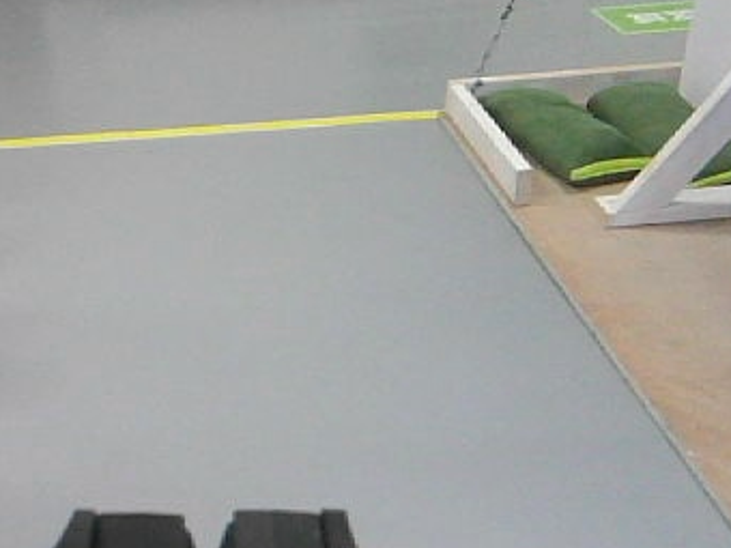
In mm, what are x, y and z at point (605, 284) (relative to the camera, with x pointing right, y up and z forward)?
(414, -20, 1938)

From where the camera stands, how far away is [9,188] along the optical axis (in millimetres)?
2295

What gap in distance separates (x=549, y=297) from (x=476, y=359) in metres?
0.244

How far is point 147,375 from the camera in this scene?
5.522 ft

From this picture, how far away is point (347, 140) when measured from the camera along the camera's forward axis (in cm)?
253.4

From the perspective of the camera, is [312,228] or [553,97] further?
[553,97]

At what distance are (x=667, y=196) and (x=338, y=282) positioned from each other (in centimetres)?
65.3

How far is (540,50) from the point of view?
312.6 centimetres

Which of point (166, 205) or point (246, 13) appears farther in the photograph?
point (246, 13)

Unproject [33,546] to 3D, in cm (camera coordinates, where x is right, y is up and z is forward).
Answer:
(-43.2, -35.8, 132.9)

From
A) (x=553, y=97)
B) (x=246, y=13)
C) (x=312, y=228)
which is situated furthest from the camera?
(x=246, y=13)

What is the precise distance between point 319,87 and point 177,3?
94.4 cm

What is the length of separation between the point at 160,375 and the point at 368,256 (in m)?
0.526

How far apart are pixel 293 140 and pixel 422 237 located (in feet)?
1.852

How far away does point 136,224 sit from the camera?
214.3 cm

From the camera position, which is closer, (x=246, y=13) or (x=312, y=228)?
(x=312, y=228)

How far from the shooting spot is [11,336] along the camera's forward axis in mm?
1774

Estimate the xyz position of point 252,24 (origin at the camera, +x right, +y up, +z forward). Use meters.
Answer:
(-0.356, 0.786, 3.340)

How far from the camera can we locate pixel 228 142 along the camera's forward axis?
252.0cm

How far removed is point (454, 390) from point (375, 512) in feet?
1.024

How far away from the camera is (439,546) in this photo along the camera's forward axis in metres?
1.378

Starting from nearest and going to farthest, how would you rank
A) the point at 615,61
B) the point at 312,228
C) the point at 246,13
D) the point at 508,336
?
the point at 508,336 → the point at 312,228 → the point at 615,61 → the point at 246,13

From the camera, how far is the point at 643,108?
2.439 meters
